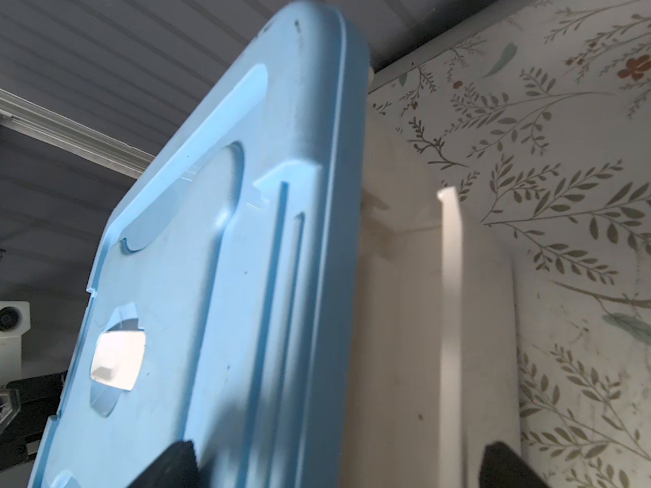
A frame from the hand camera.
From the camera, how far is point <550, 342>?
~19.5 cm
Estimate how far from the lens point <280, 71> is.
~11.6 cm
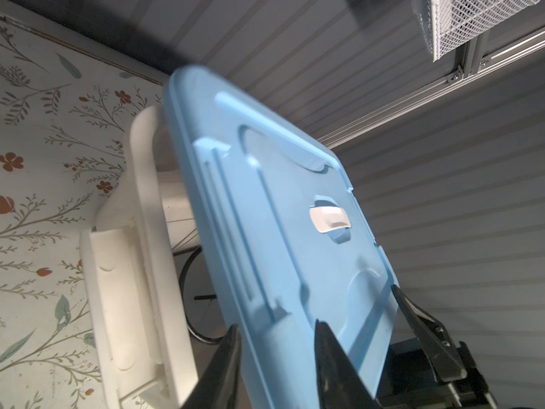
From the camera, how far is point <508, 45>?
~53.6 cm
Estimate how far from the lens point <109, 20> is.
~31.2 cm
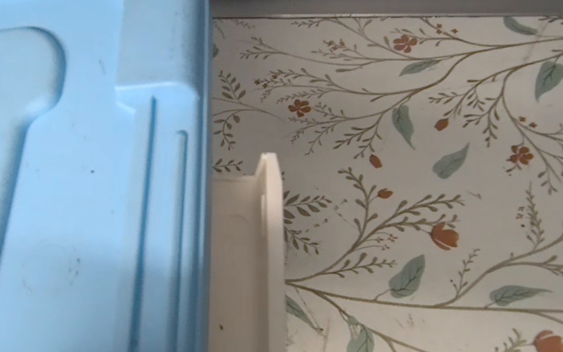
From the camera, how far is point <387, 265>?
~29.0 cm
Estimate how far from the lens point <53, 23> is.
~13.9 cm
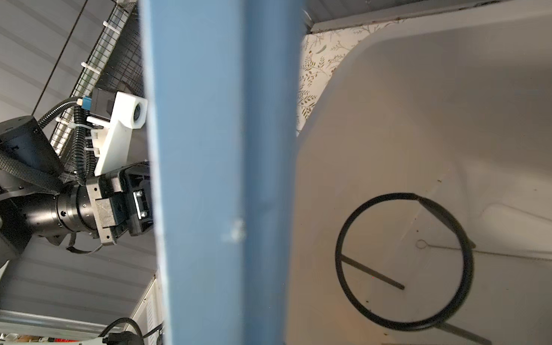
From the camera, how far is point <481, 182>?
~27.9 cm
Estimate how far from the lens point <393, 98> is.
~24.3 cm
